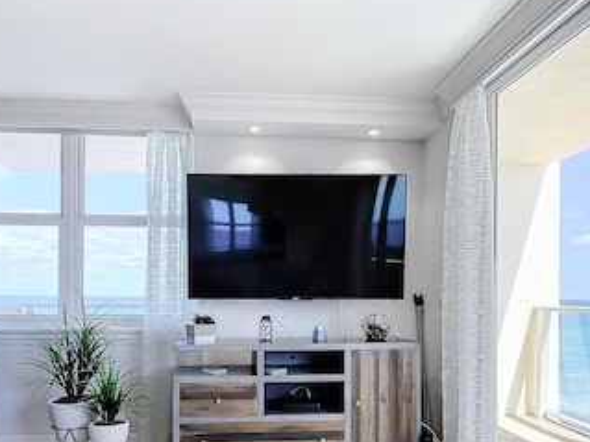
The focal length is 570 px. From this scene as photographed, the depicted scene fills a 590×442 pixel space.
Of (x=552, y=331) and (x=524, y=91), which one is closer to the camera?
(x=524, y=91)

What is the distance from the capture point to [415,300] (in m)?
4.12

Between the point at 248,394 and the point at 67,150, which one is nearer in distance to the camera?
the point at 248,394

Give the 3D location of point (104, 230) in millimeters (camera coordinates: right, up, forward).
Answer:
(-1402, -79, 4155)

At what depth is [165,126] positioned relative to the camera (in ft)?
13.6

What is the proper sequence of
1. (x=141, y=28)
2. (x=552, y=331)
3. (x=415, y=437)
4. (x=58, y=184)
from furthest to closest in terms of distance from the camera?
(x=552, y=331), (x=58, y=184), (x=415, y=437), (x=141, y=28)

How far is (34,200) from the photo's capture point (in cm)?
413

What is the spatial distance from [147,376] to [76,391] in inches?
18.6

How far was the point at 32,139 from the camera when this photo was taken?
4210mm

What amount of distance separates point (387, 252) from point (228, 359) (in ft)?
4.42

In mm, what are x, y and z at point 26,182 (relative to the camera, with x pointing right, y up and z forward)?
(-1958, 270, 4149)

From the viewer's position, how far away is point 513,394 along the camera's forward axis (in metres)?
5.14

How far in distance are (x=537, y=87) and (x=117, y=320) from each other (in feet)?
10.6

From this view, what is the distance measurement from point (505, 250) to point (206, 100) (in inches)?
120

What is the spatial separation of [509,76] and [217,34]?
1.56 m

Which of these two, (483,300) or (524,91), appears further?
(524,91)

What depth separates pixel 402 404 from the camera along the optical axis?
3.57 meters

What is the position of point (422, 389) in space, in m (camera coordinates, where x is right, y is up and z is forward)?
(0.87, -1.16, 3.83)

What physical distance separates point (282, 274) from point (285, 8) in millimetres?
1744

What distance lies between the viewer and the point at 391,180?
4.02m

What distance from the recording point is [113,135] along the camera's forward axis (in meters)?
4.26

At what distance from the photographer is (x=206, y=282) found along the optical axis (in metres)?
3.88

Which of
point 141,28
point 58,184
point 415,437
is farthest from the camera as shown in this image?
point 58,184
